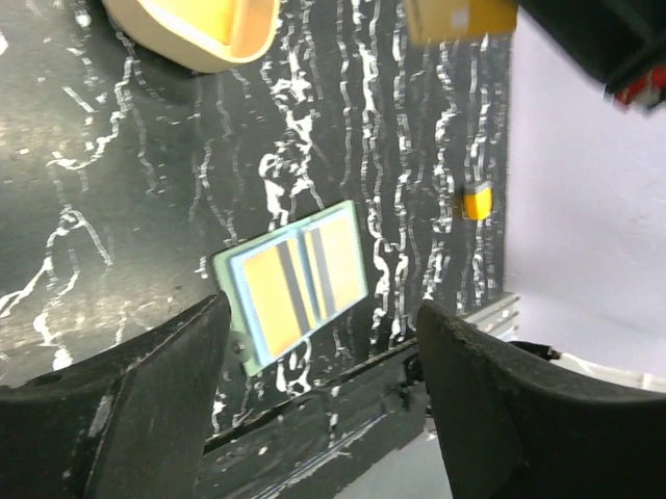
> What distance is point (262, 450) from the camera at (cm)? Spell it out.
Thirty-five centimetres.
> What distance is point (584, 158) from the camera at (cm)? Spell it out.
Sixty-six centimetres.
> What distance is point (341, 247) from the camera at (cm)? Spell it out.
Thirty-eight centimetres.
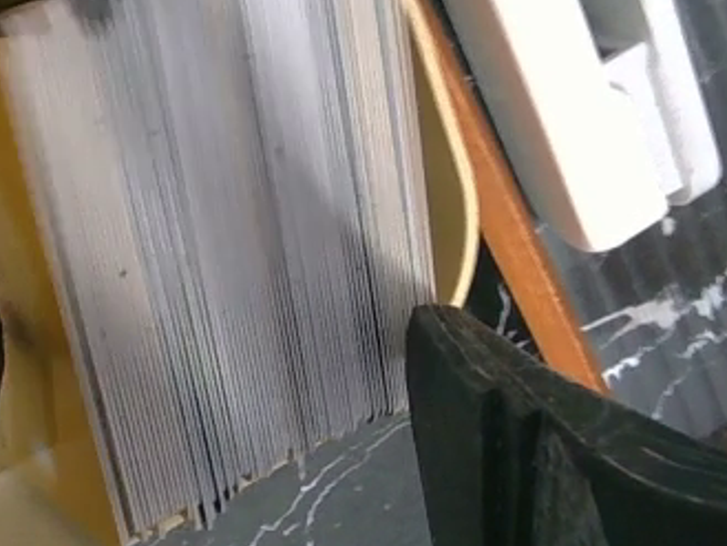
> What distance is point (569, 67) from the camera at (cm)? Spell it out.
Nineteen centimetres.
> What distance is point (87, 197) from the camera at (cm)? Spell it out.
Twelve centimetres.
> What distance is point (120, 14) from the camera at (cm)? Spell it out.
Twelve centimetres.
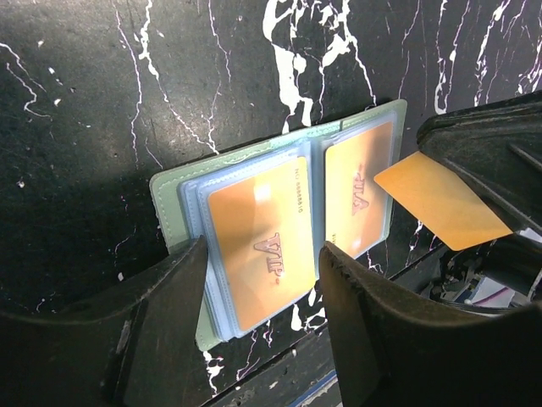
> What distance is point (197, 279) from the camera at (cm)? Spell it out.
Thirteen centimetres.
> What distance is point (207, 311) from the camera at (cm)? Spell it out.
Seventeen centimetres.
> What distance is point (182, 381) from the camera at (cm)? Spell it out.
Eleven centimetres.
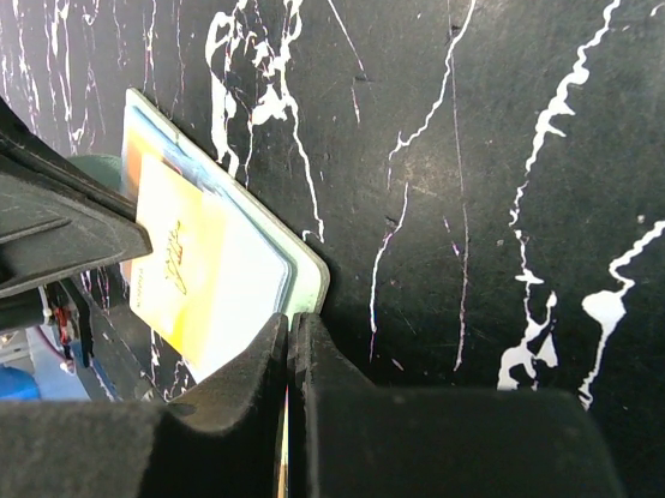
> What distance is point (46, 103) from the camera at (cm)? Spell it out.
Thirty-six centimetres.
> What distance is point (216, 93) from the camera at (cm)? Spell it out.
Eighteen centimetres.
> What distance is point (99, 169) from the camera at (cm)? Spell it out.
Twenty-five centimetres.
